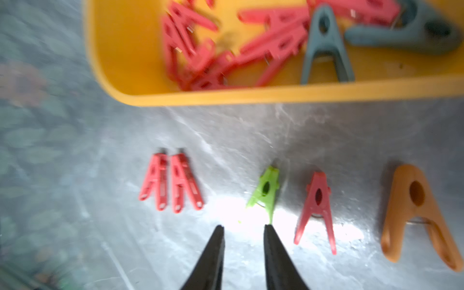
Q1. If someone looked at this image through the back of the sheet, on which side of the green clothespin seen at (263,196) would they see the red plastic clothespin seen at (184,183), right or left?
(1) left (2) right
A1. (2)

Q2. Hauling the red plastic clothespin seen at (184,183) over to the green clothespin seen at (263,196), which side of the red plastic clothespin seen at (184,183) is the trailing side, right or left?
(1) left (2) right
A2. (1)

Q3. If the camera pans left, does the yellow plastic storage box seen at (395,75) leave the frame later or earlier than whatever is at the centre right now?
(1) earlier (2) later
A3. (1)

